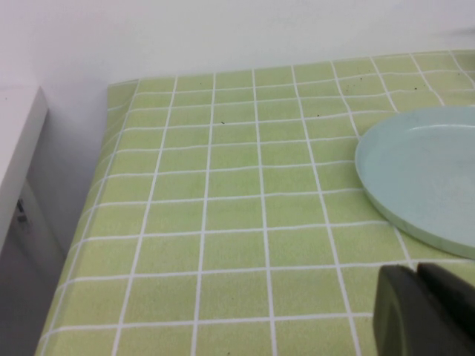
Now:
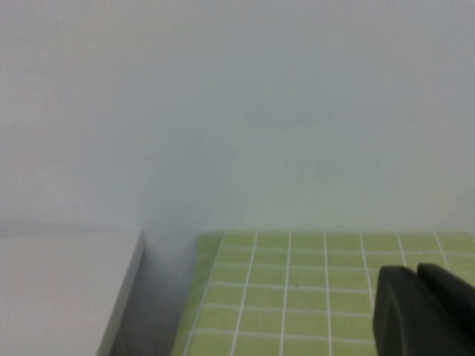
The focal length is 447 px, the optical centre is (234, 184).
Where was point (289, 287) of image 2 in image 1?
[214, 124]
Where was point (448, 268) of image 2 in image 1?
[385, 87]
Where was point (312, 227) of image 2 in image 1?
[239, 64]
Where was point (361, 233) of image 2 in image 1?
[292, 67]
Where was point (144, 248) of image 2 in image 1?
[47, 108]
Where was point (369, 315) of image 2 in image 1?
[302, 140]
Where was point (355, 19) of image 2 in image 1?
out of view
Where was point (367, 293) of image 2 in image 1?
[299, 120]
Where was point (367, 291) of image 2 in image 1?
[299, 119]
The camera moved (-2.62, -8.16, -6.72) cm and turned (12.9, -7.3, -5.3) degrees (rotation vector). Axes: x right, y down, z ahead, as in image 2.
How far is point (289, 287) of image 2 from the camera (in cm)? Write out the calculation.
In image 1: (214, 124)
Lens distortion: small
Corrected for the turn = (214, 124) rotated by (-12.9, 7.3, 5.3) degrees = (272, 226)
Shift in y = 226 − 287 = -61 px
Pixels from centre = 226 − 184 = 42 px
Depth = (focal length × move down − pixels from centre × move ahead) / shift = (447 × (-8.16) − 42 × (-6.72)) / (-61) = (-3647.52 − (-282.24)) / (-61) = -3365.28 / (-61) = 55.2 cm
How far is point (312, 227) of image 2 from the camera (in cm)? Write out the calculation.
In image 1: (239, 64)
Lens distortion: small
Corrected for the turn = (239, 64) rotated by (-12.9, 7.3, 5.3) degrees = (302, 170)
Shift in y = 170 − 227 = -57 px
Pixels from centre = 170 − 184 = -14 px
Depth = (focal length × move down − pixels from centre × move ahead) / shift = (447 × (-8.16) − (-14) × (-6.72)) / (-57) = (-3647.52 − 94.08) / (-57) = -3741.6 / (-57) = 65.6 cm
